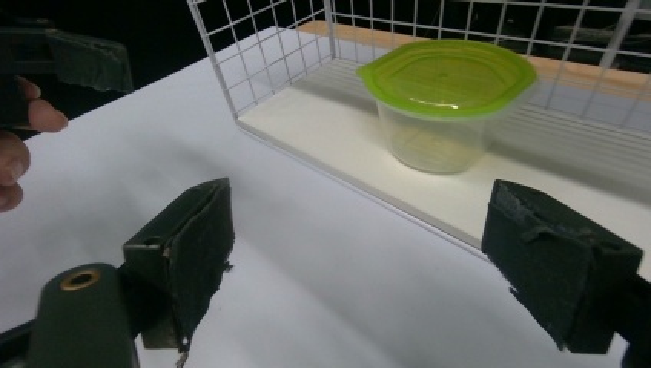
Input: Say how far point (535, 105) is from point (389, 105).
(A) 8.2 cm
(B) 30.5 cm
(C) 15.8 cm
Output: (C) 15.8 cm
Input: How far does the camera sit from point (350, 180)?
(A) 6.0 cm
(B) 12.4 cm
(C) 25.8 cm
(D) 53.7 cm
Output: (C) 25.8 cm
Input: Is the gap between the camera and point (169, 339) smaller than 3 cm?
(A) No
(B) Yes
Output: (A) No
Input: I'd like to know which is nearer the camera: point (327, 295) or point (235, 169).
(A) point (235, 169)
(B) point (327, 295)
Output: (B) point (327, 295)
